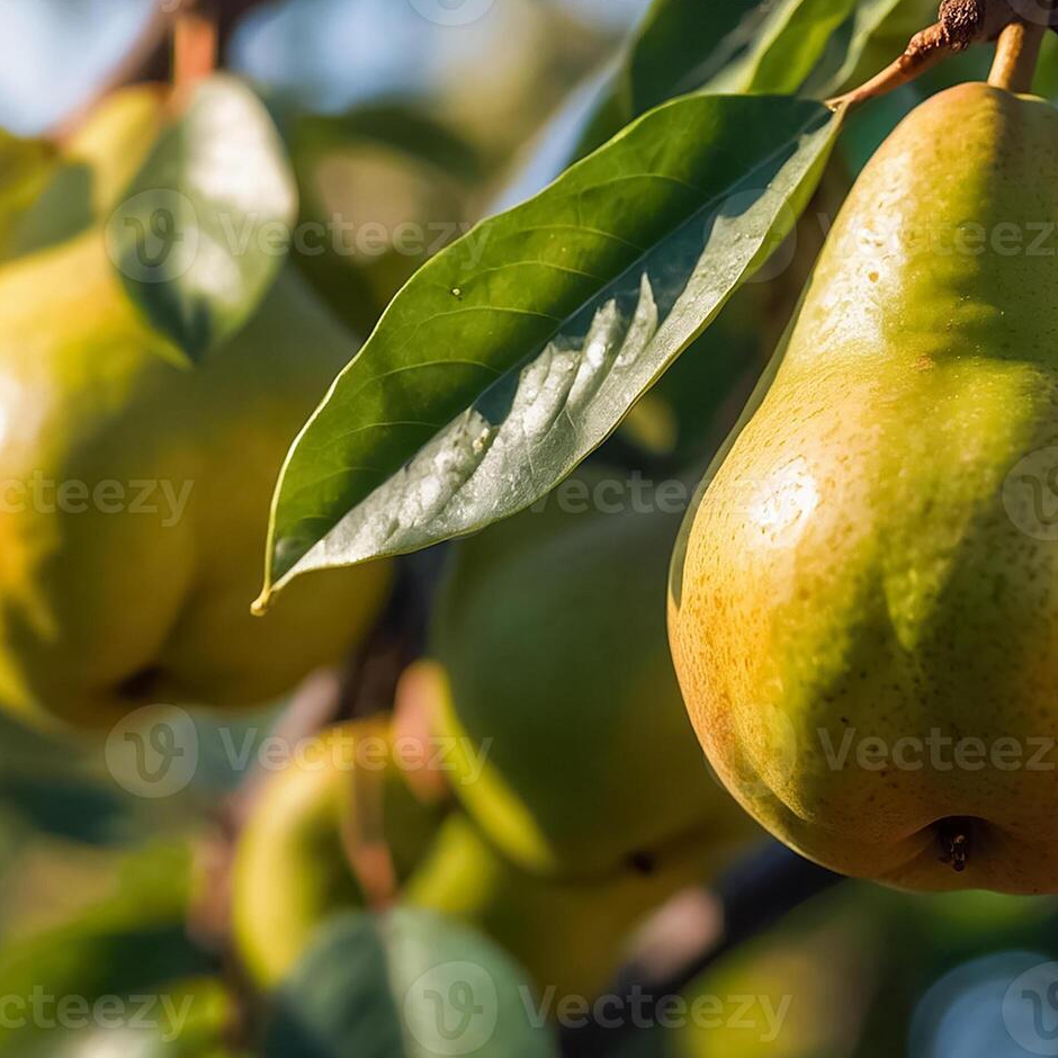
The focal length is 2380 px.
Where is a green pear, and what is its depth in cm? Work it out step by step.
Position in the image: (983, 536)
Edge pixels: (983, 90), (983, 884)
Size in the image = 884 - 90 = 794 px
Real size ~ 9.4 cm
Depth = focal length * real size / size in the image = 2380 * 9.4 / 794 = 28.2 cm
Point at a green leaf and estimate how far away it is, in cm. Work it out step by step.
Position in the image: (541, 331)
Edge pixels: (260, 604), (816, 104)
Size in the image = sqrt((816 - 260)**2 + (604 - 104)**2) = 748 px
Real size ~ 9.6 cm
Depth = focal length * real size / size in the image = 2380 * 9.6 / 748 = 30.5 cm
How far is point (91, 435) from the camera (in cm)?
41.0
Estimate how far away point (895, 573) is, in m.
0.273
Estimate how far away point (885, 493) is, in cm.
27.4
